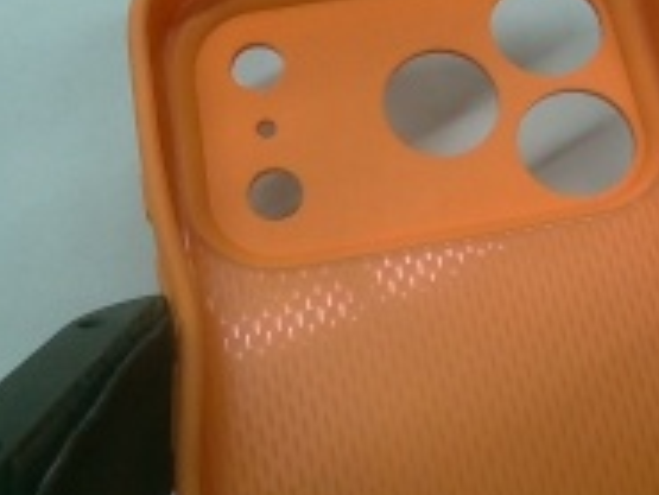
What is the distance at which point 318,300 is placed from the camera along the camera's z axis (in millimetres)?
91

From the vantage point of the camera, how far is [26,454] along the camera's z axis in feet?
0.202

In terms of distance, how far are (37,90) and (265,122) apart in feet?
0.190

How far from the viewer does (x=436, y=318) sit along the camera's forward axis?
8.9 centimetres

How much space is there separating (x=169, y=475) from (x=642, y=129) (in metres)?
0.069

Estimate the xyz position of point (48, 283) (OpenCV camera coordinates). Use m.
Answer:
(-0.044, 0.006, 0.126)

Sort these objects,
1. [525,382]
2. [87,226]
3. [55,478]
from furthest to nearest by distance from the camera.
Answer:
[87,226] → [525,382] → [55,478]

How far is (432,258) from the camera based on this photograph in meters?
0.091

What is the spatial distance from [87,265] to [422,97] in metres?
0.059

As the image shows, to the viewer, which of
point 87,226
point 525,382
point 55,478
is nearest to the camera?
point 55,478

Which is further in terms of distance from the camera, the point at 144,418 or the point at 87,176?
the point at 87,176

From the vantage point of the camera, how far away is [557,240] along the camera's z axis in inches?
3.55

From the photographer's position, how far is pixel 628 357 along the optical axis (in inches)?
3.31

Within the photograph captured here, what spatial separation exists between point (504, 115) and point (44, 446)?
65 mm

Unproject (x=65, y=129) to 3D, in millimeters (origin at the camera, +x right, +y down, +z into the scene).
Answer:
(-44, -20, 136)

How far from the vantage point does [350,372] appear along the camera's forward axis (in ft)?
0.288

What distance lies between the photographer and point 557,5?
127mm

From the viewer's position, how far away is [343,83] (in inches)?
3.96

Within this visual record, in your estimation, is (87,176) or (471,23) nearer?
(471,23)

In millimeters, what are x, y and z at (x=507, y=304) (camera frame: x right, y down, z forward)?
(21, 7, 88)

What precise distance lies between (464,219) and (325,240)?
0.017m

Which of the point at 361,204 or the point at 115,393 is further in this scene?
the point at 361,204

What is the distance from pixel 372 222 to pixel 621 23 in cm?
4.1
